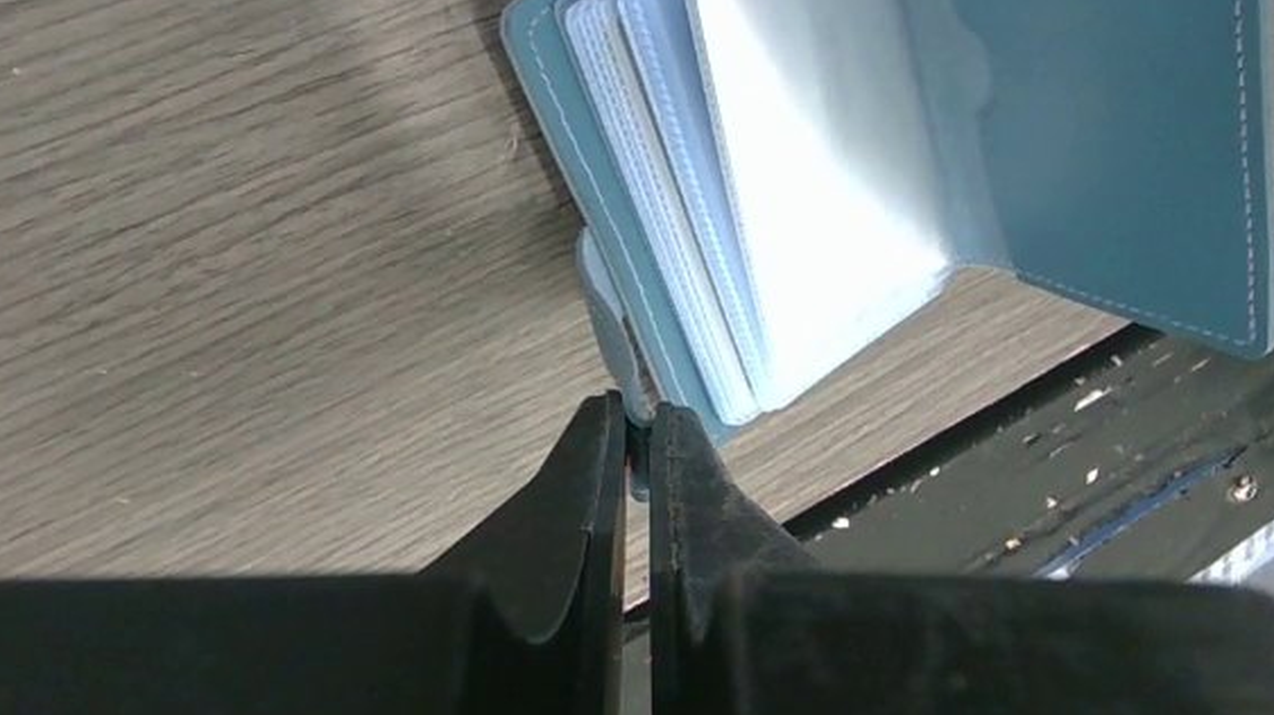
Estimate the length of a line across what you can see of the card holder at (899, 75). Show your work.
Physical size ~ 11.4 cm
Edges: (558, 153), (1264, 49)
Size in the image = sqrt((1264 - 558)**2 + (153 - 49)**2) = 714 px
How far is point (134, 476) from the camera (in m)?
0.17
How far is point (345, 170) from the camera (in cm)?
17.1
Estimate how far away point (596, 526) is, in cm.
9.9
